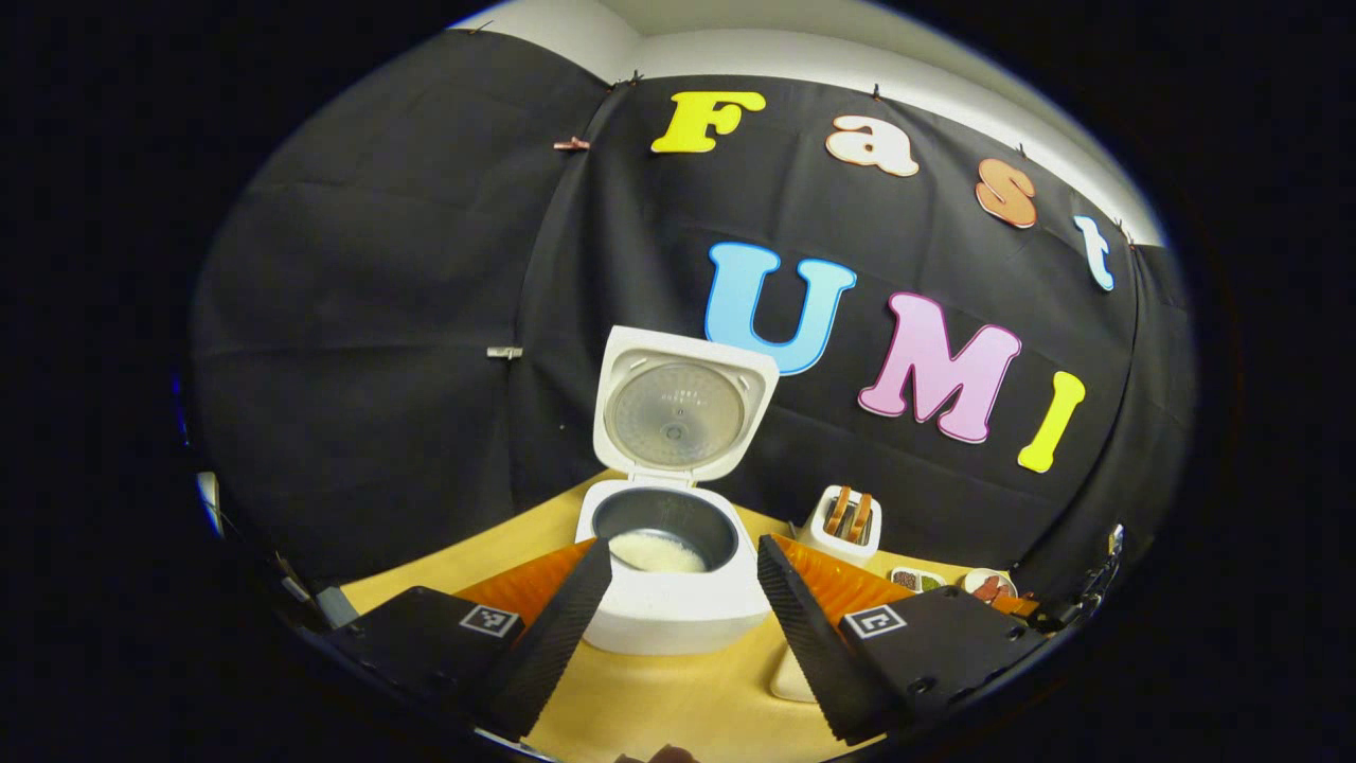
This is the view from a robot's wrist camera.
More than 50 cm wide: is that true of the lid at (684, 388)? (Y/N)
N.
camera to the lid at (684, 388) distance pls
~465 mm.
